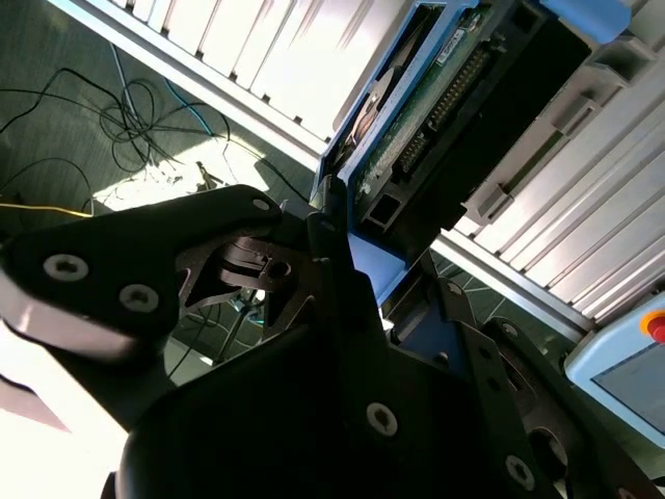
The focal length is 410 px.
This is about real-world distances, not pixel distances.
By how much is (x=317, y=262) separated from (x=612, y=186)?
456 mm

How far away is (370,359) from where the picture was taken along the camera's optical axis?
0.261ft

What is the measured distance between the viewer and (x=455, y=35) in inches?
5.15

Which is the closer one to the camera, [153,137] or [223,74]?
[223,74]

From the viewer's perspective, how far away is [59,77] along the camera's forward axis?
130.3cm

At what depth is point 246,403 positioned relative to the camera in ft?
0.22

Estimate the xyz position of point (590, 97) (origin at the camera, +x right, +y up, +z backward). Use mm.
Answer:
(245, 142, -383)

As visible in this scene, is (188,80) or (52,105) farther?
(52,105)

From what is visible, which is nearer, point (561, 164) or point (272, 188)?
point (561, 164)

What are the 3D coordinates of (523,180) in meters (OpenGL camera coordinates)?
(0.203, 0.071, -0.432)

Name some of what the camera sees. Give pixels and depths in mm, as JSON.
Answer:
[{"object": "green circuit board", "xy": [426, 115], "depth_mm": 122}]

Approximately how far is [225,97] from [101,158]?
47.89 inches

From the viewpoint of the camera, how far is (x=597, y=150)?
1.372ft

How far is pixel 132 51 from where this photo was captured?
0.43 m

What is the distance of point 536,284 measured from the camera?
0.51 m

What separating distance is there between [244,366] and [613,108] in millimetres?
463

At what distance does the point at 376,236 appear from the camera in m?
0.14
